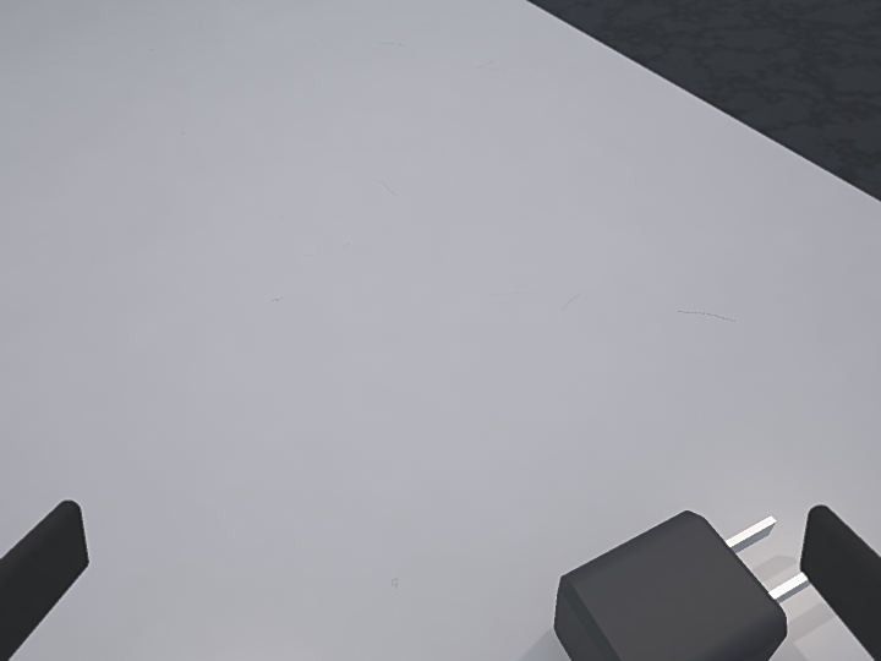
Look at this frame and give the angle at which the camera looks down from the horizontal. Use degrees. 45
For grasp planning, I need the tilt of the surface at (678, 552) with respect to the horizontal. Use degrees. 0
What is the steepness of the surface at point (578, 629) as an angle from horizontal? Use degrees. 89
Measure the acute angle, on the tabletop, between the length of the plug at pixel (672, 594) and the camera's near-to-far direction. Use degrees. 69
